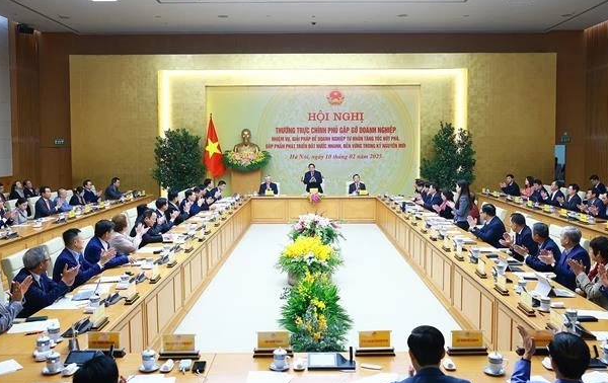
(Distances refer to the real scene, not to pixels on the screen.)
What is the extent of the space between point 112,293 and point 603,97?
43.8 feet

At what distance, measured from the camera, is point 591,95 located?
14395 mm

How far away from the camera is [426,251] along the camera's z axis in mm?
7008

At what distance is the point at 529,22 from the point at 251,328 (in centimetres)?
1065

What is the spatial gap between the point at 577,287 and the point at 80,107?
40.1 feet

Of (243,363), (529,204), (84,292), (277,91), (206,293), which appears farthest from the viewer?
(277,91)

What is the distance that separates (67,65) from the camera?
47.3ft

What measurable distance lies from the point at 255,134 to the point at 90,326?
11.0 meters

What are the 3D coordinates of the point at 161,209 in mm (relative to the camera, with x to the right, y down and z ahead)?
(-1950, 242, 8083)

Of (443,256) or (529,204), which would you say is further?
(529,204)

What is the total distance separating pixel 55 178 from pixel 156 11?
5.37m

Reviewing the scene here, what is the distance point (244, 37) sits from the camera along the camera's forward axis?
1431 cm

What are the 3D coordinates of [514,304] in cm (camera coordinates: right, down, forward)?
(142, 77, 397)

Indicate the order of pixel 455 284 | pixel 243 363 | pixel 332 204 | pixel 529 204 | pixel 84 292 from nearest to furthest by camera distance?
pixel 243 363
pixel 84 292
pixel 455 284
pixel 529 204
pixel 332 204

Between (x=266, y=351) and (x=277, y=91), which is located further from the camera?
(x=277, y=91)

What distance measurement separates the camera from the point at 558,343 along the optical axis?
216 centimetres

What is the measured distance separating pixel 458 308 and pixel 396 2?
726 cm

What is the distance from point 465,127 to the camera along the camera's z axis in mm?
13829

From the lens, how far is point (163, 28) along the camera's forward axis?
13719mm

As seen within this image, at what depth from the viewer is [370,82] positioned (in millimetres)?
14019

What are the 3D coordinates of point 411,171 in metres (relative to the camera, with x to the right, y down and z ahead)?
(2.62, -0.48, 14.25)

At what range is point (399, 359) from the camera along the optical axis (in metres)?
3.16

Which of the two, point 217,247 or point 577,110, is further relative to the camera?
point 577,110
